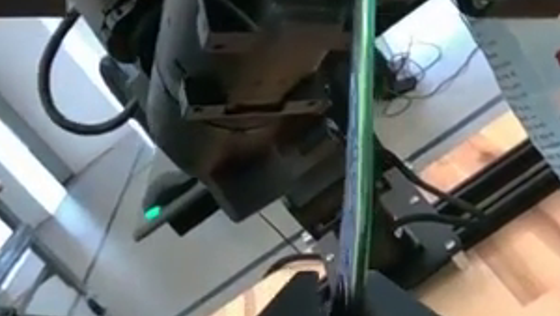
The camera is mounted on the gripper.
Input: Determine whether the spot at pixel (21, 287) or the spot at pixel (251, 62) is closer to the camera.
Output: The spot at pixel (251, 62)
Input: Tell me if the spot at pixel (441, 275) is beyond 0.95 metres from the camera. Yes or no?
Output: No
Input: Is the spot at pixel (206, 23) or the spot at pixel (204, 94) the nearer one?
Output: The spot at pixel (206, 23)
Input: Can you tell how far the spot at pixel (23, 105) is from the camera (metres)?
Output: 4.984 metres
Input: What distance is the spot at pixel (191, 25) from the camera at (metres)?
Output: 0.190 metres
